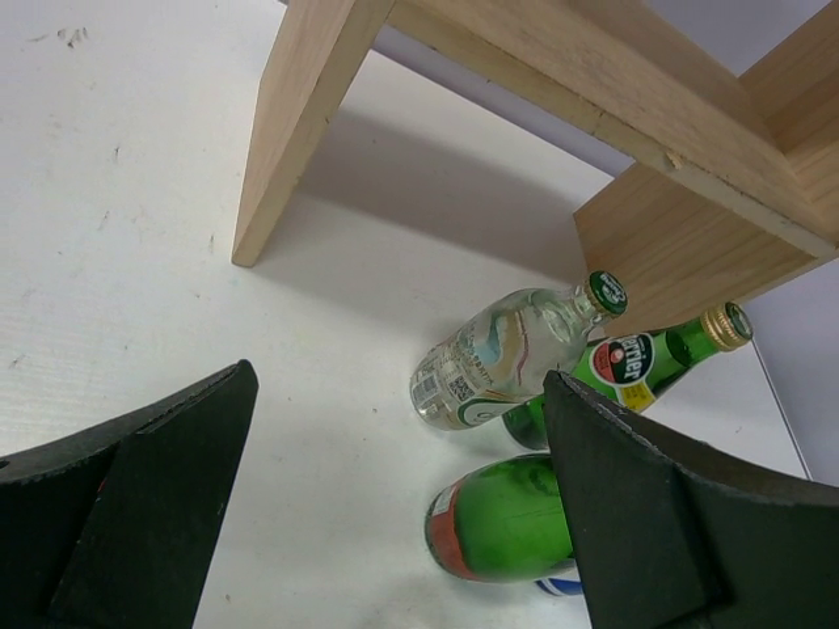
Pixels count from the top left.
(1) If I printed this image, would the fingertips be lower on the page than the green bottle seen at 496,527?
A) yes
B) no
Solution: B
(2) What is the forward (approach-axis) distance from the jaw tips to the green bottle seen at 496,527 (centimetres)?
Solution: 0.8 cm
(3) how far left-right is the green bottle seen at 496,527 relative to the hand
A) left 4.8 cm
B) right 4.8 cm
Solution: B
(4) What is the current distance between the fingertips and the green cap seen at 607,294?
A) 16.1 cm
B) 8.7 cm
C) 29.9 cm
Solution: A
